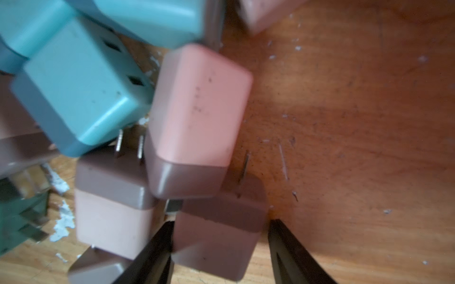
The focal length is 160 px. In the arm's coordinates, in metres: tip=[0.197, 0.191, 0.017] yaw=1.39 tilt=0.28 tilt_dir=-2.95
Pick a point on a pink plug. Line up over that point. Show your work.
Pink plug: pixel (216, 236)
Going straight down, the gripper lands at: (223, 229)
Gap right in the image ≈ -0.001 m
Gap up in the image ≈ 0.013 m, ignoring height (the point only appears below the landing spot because of the viewpoint)
Image right, in the arm's axes = (cos(yaw), sin(yaw)) = (cos(1.39), sin(1.39)) = (0.180, 0.984)
Image up, in the arm's axes = (-sin(yaw), cos(yaw)) = (-0.984, 0.180)
Move = gap right × image right + gap up × image up = -0.001 × (0.180, 0.984) + 0.013 × (-0.984, 0.180) = (-0.013, 0.001) m
Goal = tip + move = (0.197, 0.191) + (-0.013, 0.001) = (0.184, 0.192) m
Length of the move = √((-0.013)² + 0.001²) = 0.013 m
Lined up to begin with (within 0.02 m)? 0.013 < 0.02, so yes
